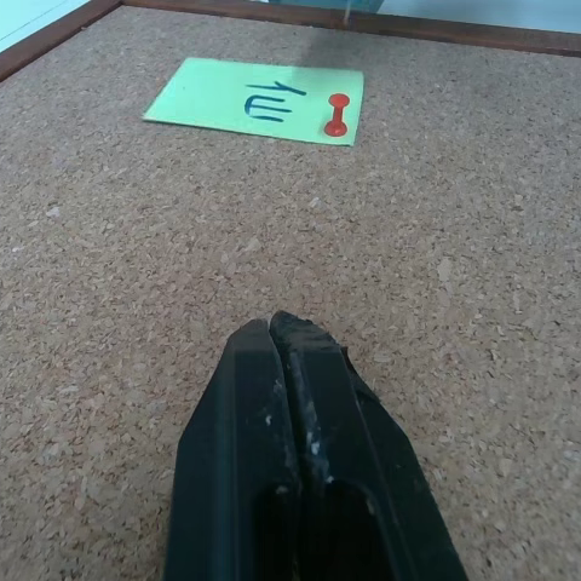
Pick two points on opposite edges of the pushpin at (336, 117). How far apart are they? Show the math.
Real size ≈ 1.4 cm
Edges: (336, 136), (338, 94)
Size in the image = sqrt((338 - 336)^2 + (136 - 94)^2) = 42 px
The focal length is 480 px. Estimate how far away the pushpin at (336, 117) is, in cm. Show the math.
Distance from the camera = focal length * real size / size in the image = 480 * 1.4 / 42 = 16.0 cm
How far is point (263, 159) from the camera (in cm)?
15.4
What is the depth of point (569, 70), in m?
0.185
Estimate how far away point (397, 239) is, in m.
0.127
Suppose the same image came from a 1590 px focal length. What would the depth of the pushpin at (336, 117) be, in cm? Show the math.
Distance from the camera = focal length * real size / size in the image = 1590 * 1.4 / 42 = 53.0 cm
